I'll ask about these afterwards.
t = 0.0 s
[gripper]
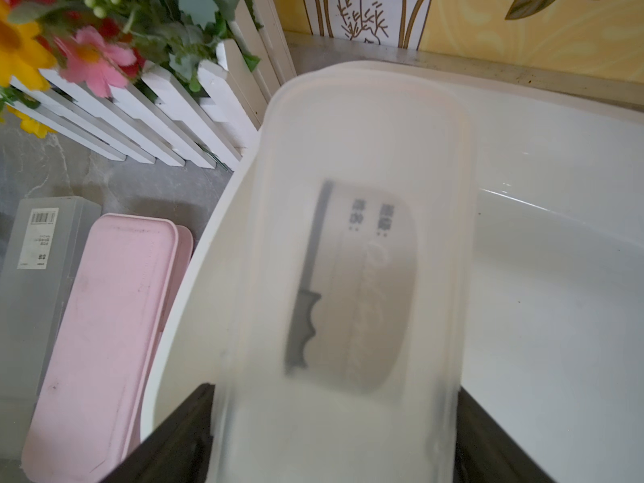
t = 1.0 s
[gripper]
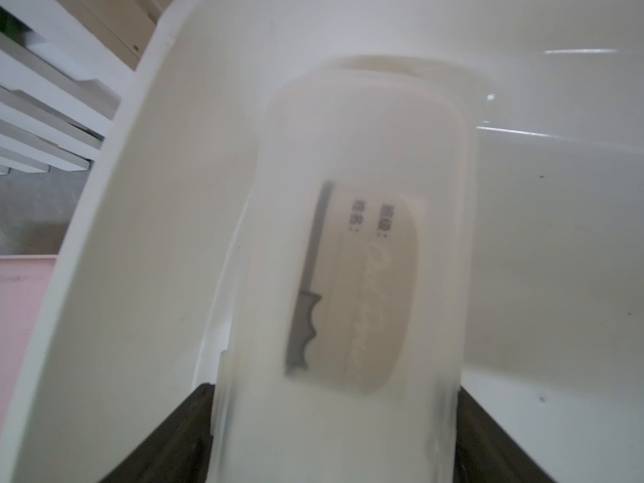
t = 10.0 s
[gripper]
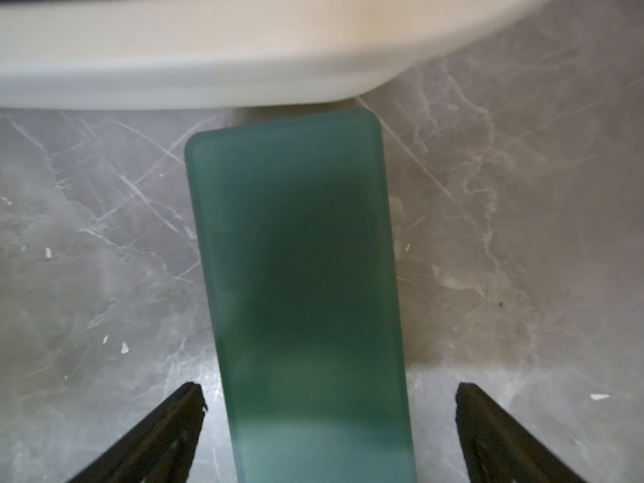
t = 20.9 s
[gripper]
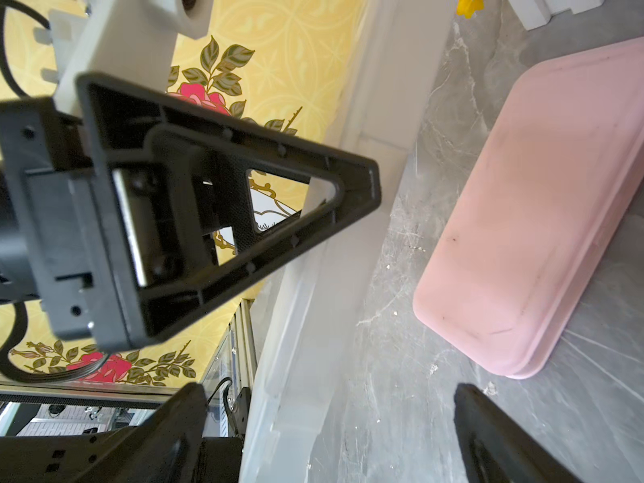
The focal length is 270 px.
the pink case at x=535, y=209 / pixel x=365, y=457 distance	22.8 cm
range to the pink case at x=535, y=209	17.1 cm
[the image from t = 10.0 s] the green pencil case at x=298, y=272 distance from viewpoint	9.9 cm
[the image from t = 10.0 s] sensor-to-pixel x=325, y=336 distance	10.1 cm
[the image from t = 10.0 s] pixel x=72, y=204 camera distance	12.4 cm
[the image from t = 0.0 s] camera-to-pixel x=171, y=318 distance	16.7 cm
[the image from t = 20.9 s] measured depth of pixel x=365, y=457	23.7 cm
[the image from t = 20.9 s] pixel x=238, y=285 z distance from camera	8.6 cm
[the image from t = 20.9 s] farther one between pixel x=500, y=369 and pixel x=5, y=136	pixel x=500, y=369
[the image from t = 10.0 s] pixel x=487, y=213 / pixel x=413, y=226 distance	3.3 cm
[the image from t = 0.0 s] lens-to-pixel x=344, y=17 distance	27.7 cm
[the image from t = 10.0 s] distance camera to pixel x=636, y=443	13.0 cm
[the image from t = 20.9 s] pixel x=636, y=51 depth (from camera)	16.3 cm
